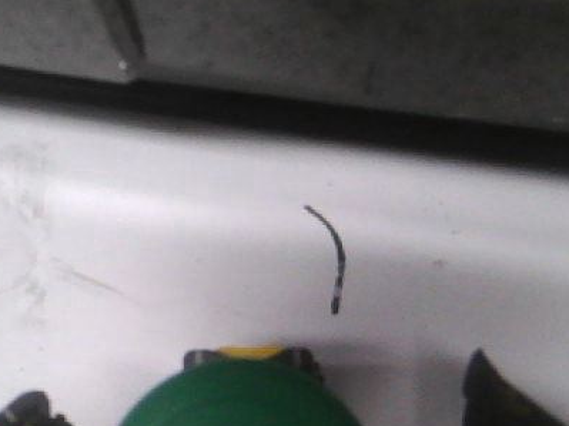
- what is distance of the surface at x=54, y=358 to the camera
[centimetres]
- 16.5cm
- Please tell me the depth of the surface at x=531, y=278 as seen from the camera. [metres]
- 0.173m
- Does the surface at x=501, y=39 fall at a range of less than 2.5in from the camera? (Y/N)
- N
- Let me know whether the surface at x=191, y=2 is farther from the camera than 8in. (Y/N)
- N
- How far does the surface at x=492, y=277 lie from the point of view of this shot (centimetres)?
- 17.3cm
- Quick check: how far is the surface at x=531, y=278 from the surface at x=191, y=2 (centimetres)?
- 11.2cm
